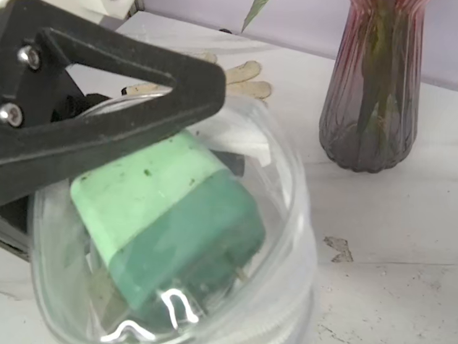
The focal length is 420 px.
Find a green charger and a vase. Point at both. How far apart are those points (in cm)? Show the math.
Green charger: at (167, 208), depth ≈ 11.0 cm
Vase: at (369, 112), depth ≈ 43.2 cm
Gap in the image plane ≈ 21.0 cm
Depth gap = 43.2 − 11.0 = 32.2 cm
Total distance = √(gap in the image plane² + depth gap²) = √(21.0² + 32.2²) = 38.4 cm
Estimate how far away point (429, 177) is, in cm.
45.8
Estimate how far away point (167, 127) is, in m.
0.122
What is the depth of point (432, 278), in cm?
38.9
